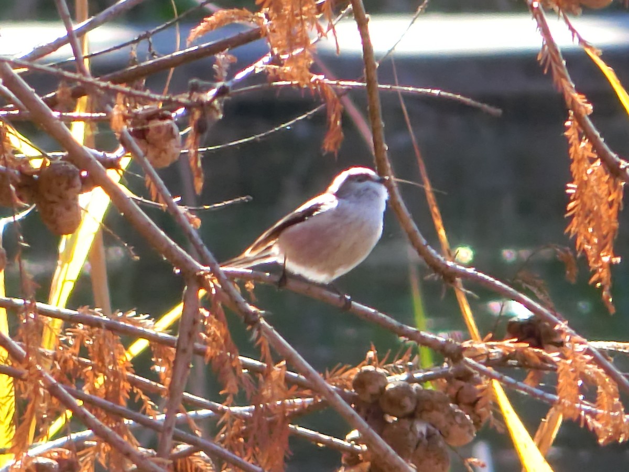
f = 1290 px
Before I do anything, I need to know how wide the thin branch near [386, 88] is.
0.003 metres wide.
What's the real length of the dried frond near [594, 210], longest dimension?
It measures roughly 0.090 metres.
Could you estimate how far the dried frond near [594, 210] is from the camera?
Around 0.568 metres.
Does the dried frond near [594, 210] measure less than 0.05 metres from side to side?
yes
